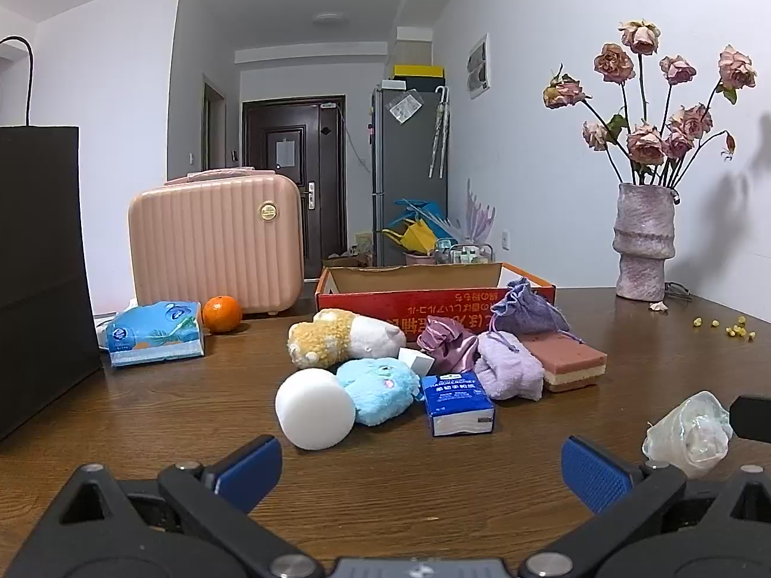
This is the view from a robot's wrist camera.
In terms of depth, which comes first from the camera: the blue tissue packet at <154, 333> or the blue tissue pack at <458, 411>?
[1] the blue tissue packet
[2] the blue tissue pack
=> 2
hey which is further back, the red cardboard box at <426, 293> or the pink sponge at <570, 358>
[1] the pink sponge
[2] the red cardboard box
=> 2
Which has the lower depth value, the lilac towel at <509, 371> or the white foam puck at <315, 417>?
[1] the lilac towel
[2] the white foam puck
=> 2
how wide would u say the blue tissue pack at <458, 411> is
[1] 0.028 meters
[2] 0.056 meters
=> 2
Guess how far the pink suitcase at <214, 241> is from the lens.
[1] 1.385 meters
[2] 0.653 meters
[3] 0.308 meters
=> 2
